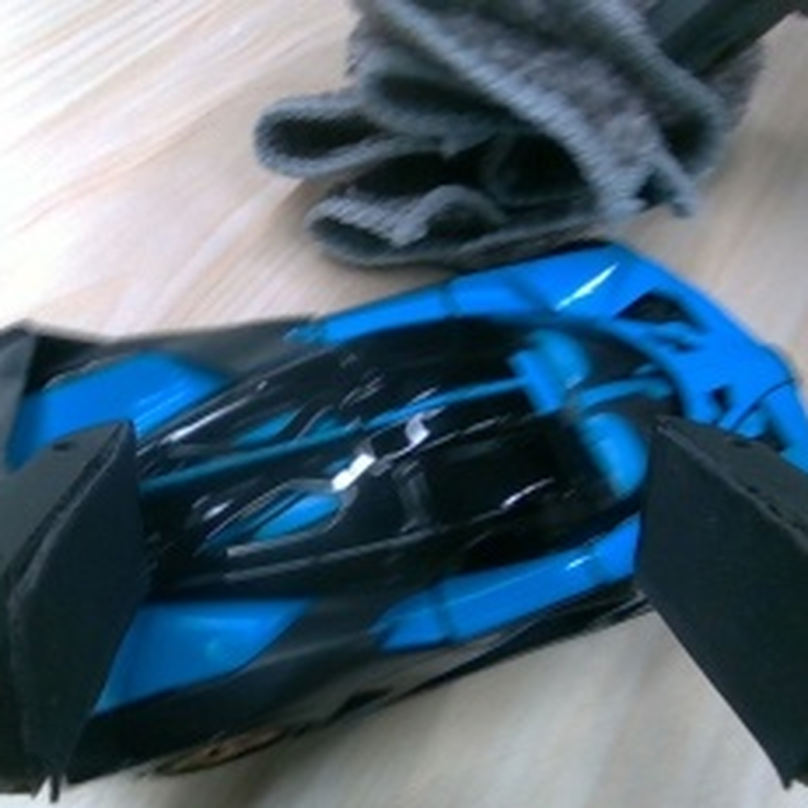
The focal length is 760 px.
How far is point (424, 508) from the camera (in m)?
0.096
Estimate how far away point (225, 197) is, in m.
0.185
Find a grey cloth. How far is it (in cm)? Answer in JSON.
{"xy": [491, 68], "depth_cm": 12.1}
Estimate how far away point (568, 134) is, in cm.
12.0
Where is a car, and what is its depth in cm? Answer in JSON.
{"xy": [393, 445], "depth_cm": 9.8}
